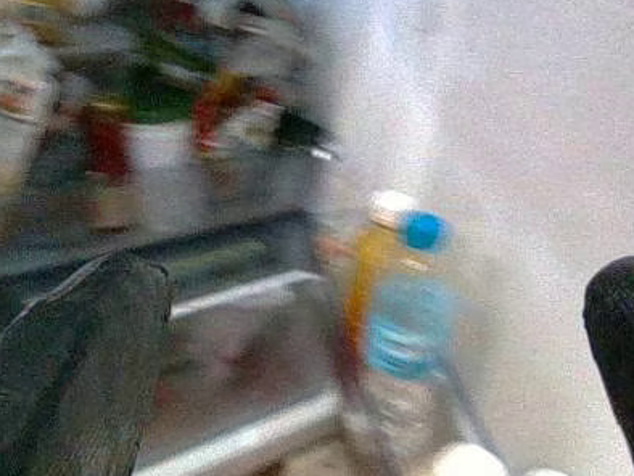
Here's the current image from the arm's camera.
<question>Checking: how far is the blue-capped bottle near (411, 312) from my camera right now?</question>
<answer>Around 46.0 cm.</answer>
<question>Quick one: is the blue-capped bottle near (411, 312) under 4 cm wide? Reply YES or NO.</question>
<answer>NO</answer>
